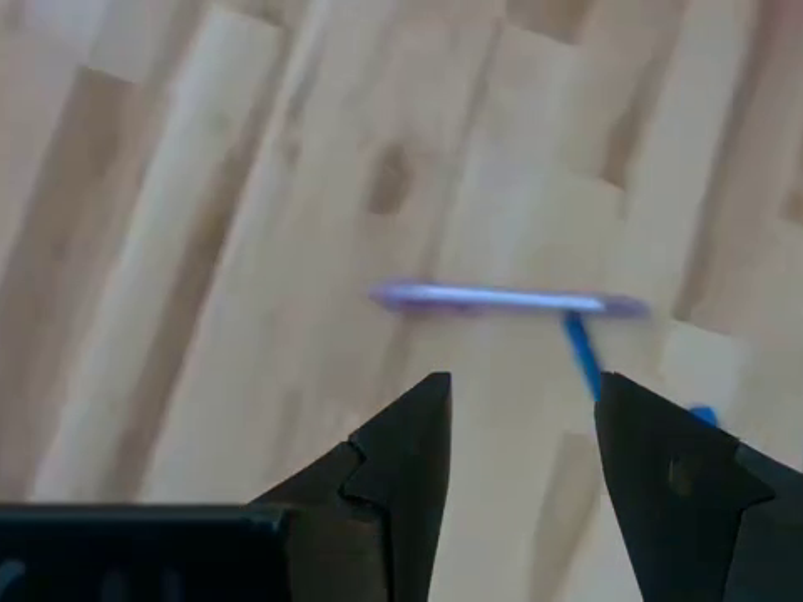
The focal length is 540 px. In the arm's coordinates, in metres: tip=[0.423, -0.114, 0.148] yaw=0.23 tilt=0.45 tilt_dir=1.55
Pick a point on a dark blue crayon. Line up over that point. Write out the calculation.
Dark blue crayon: pixel (583, 355)
Spot straight below the gripper: (468, 372)
Gap right in the picture ≈ 0.057 m
Gap up in the picture ≈ 0.008 m
Picture right, in the arm's axes = (cos(yaw), sin(yaw)) = (cos(0.23), sin(0.23)) = (0.974, 0.228)
Picture up, in the arm's axes = (-sin(yaw), cos(yaw)) = (-0.228, 0.974)
Move = gap right * picture right + gap up * picture up = 0.057 * (0.974, 0.228) + 0.008 * (-0.228, 0.974) = (0.054, 0.021) m
New position = tip + move = (0.423, -0.114) + (0.054, 0.021) = (0.477, -0.093) m
Distance to move = sqrt(0.054^2 + 0.021^2) = 0.058 m
Lined up to begin with (within 0.02 m)? 0.058 >= 0.02, so no
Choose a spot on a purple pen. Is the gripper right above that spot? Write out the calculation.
Purple pen: pixel (506, 301)
Spot straight below the gripper: (468, 372)
Gap right in the picture ≈ 0.018 m
Gap up in the picture ≈ 0.035 m
Picture right, in the arm's axes = (cos(yaw), sin(yaw)) = (cos(0.23), sin(0.23)) = (0.974, 0.228)
Picture up, in the arm's axes = (-sin(yaw), cos(yaw)) = (-0.228, 0.974)
Move = gap right * picture right + gap up * picture up = 0.018 * (0.974, 0.228) + 0.035 * (-0.228, 0.974) = (0.010, 0.038) m
New position = tip + move = (0.423, -0.114) + (0.010, 0.038) = (0.433, -0.076) m
Distance to move = sqrt(0.010^2 + 0.038^2) = 0.039 m
Lined up (within 0.02 m)? 0.039 >= 0.02, so no
